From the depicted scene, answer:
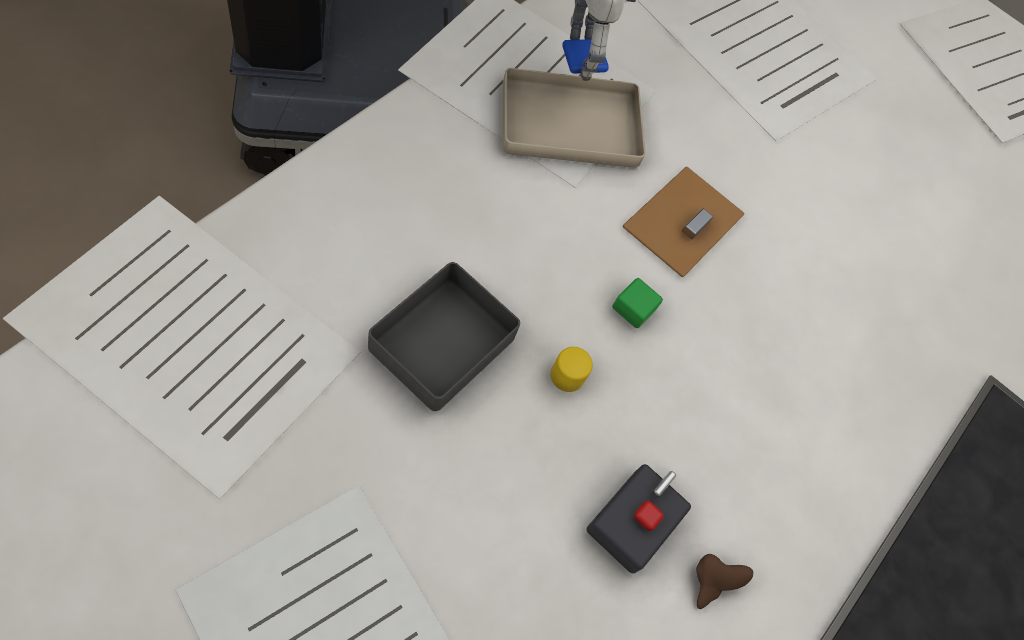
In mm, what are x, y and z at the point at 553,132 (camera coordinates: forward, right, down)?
(1297, 65, -295)

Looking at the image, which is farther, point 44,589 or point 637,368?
point 637,368

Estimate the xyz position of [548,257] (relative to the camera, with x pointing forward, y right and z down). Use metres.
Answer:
(1.199, 0.053, -0.091)

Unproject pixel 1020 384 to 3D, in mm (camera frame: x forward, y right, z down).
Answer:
(1245, 766, 97)

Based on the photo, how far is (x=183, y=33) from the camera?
7.192 ft

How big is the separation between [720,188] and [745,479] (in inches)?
18.62

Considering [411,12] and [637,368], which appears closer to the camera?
[637,368]

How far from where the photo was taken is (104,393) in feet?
3.280

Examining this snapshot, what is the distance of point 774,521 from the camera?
1079 millimetres

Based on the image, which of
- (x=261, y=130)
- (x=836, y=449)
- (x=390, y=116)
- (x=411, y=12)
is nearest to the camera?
(x=836, y=449)

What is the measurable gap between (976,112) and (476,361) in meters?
1.058

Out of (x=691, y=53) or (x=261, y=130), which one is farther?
(x=261, y=130)

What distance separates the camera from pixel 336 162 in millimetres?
1208

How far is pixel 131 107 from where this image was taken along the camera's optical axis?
2.062 m

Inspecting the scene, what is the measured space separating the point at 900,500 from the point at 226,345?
0.921 m

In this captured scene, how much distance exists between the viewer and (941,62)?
1534mm

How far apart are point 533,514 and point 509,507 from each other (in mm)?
31

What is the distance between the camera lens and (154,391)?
1.011m

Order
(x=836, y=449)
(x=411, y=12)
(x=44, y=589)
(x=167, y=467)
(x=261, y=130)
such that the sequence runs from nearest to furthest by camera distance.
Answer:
(x=44, y=589), (x=167, y=467), (x=836, y=449), (x=261, y=130), (x=411, y=12)

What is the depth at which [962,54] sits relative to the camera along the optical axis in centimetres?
155.6

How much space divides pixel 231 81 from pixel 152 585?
1.571 m

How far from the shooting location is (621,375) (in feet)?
3.722

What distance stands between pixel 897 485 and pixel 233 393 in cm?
89.2
